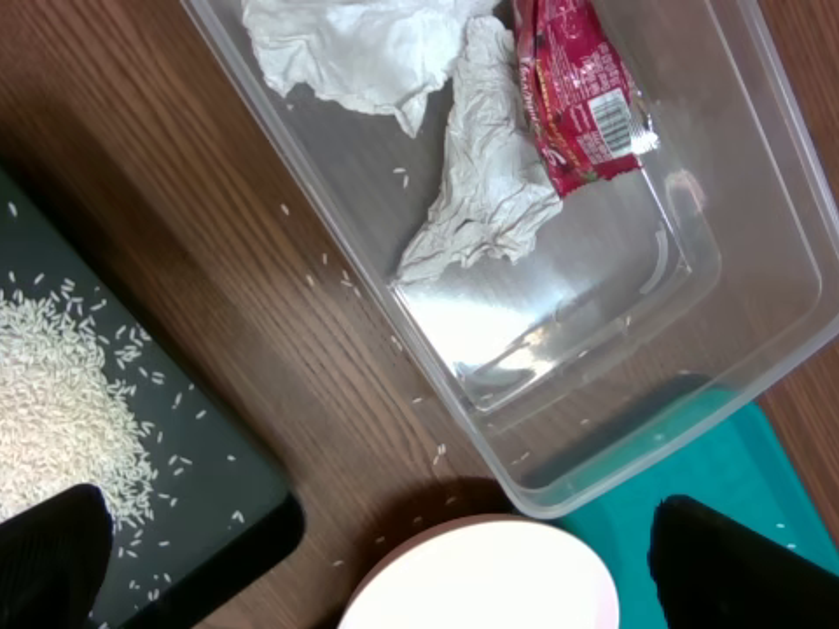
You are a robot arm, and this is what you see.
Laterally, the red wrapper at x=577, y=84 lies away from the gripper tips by 9.6 cm to the right.
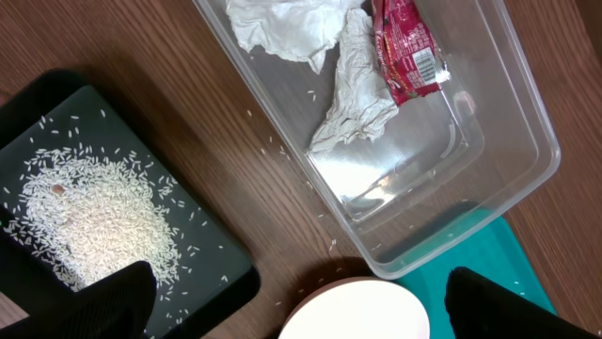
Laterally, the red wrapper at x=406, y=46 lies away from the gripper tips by 9.8 cm to the right.
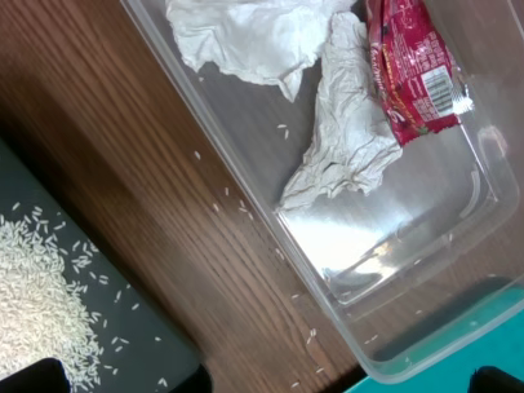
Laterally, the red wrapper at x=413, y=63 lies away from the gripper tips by 9.6 cm to the right.
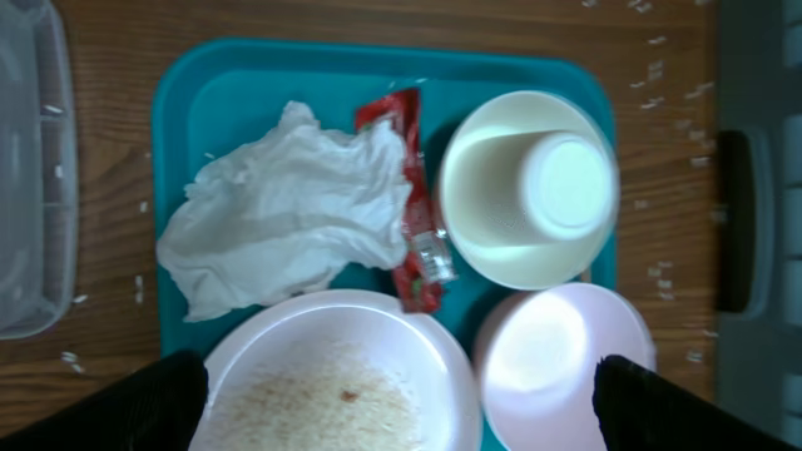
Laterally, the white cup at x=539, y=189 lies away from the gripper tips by 6.8 cm to the right.
